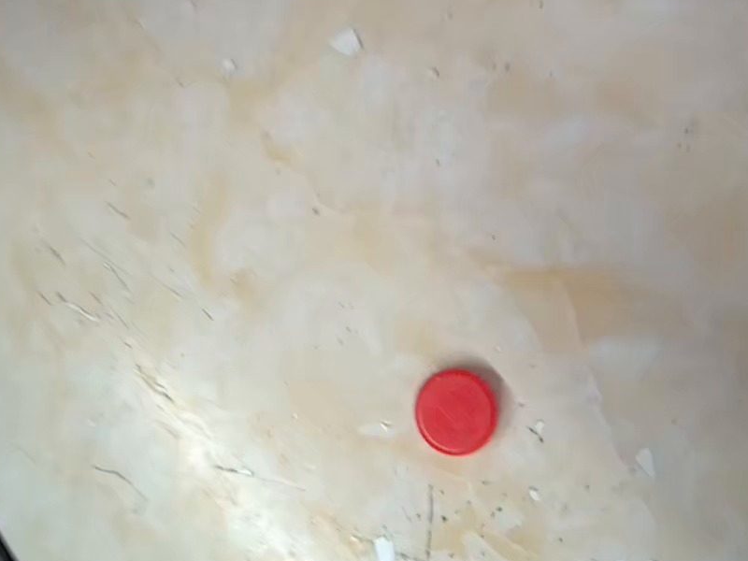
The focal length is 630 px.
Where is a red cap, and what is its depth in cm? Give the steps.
Position in the image: (454, 403)
Edge pixels: (415, 412), (496, 412)
Apparent size = 496 - 415 = 81 px
Physical size ≈ 3.0 cm
Distance = focal length * physical size / apparent size = 630 * 3.0 / 81 = 23.3 cm
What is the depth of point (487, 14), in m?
0.258
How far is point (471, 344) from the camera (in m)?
0.248
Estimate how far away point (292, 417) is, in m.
0.263
